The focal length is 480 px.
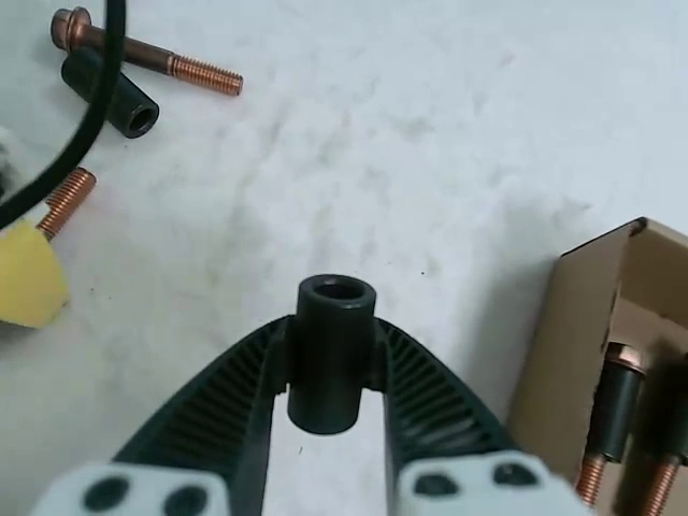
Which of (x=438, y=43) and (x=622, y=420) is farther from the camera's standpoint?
(x=438, y=43)

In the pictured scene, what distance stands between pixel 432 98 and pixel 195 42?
0.111m

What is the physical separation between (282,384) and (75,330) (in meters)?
0.098

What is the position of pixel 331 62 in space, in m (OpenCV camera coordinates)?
(-0.011, -0.091, 0.227)

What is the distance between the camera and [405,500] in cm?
7.2

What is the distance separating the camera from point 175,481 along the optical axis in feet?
0.241

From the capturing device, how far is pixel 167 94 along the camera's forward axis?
207 millimetres

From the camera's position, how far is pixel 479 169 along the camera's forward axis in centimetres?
22.5

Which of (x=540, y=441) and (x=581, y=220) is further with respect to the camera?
(x=581, y=220)

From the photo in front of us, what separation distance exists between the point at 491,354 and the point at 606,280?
54 millimetres

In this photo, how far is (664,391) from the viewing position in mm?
205

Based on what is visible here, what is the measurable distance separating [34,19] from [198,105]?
8.0cm

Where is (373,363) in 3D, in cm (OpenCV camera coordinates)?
(0.5, 2.7, 12.4)

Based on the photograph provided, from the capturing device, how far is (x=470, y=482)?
2.96 inches

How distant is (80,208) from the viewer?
186 millimetres

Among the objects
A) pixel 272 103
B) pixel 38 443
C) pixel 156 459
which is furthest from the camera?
pixel 272 103

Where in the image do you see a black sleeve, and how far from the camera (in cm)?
[109, 92], 18.6 cm

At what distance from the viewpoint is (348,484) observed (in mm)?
175
